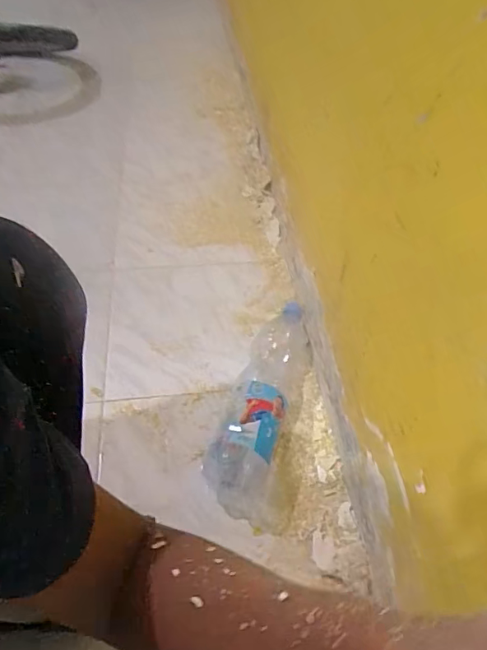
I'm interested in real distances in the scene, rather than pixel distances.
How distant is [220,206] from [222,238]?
8.5 centimetres

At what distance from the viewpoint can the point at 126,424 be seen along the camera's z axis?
2.472ft

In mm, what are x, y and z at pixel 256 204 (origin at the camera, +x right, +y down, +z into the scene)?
(29, -271, 1124)

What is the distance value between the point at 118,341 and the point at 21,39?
1057 mm

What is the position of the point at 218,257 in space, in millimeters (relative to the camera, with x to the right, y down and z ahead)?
(-51, -138, 1020)

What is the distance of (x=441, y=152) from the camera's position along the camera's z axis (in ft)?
1.175

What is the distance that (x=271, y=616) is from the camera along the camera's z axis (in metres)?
0.218

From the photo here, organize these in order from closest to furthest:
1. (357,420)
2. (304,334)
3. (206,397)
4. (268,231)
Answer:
(357,420) < (206,397) < (304,334) < (268,231)

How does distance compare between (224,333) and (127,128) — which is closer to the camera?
(224,333)

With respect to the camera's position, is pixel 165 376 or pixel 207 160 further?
pixel 207 160

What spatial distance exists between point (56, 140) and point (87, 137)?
82 mm

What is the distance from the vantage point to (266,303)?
92.7cm

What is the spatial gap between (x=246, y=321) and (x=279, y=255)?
194 mm

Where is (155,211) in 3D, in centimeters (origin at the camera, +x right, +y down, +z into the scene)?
(-19.4, -25.0, 110.6)

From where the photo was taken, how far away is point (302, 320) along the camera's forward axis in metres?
0.871

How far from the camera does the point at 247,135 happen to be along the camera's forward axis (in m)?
1.327

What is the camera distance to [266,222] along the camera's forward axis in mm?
1079

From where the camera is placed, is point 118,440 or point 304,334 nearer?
point 118,440

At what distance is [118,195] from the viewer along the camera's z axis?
1163 millimetres

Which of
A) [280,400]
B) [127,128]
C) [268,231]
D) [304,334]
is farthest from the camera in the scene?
[127,128]

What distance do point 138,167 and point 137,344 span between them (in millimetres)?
558

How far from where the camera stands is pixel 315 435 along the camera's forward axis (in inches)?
29.53

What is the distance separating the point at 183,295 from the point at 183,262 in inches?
4.12
